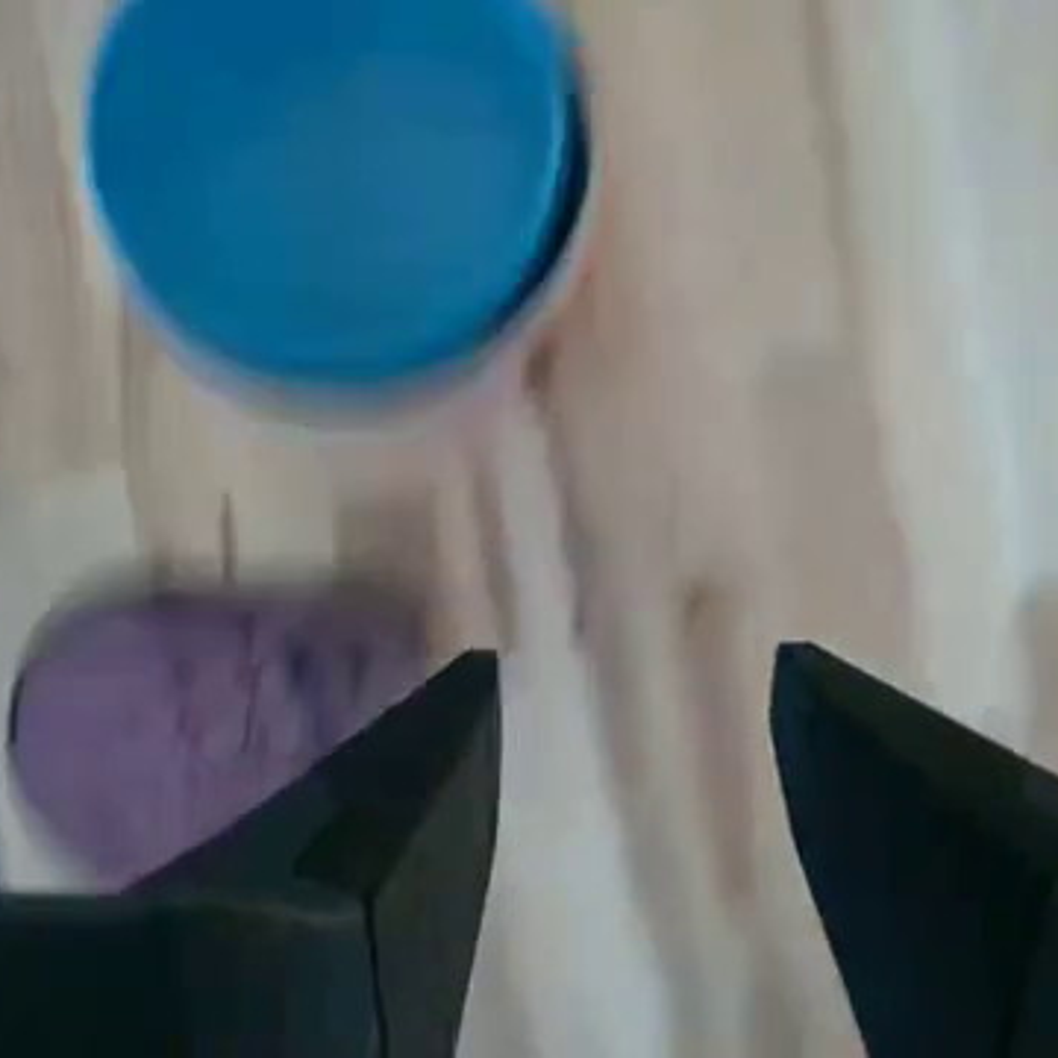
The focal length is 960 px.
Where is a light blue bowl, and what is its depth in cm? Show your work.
Position in the image: (327, 133)
Endpoints: (95, 196), (556, 196)
Size in pixels = 556 - 95 = 461 px
Actual size ~ 14.2 cm
Depth = focal length * actual size / size in pixels = 960 * 14.2 / 461 = 29.6 cm
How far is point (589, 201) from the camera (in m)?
0.369
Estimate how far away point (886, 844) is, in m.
0.079
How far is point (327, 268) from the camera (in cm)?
28.8
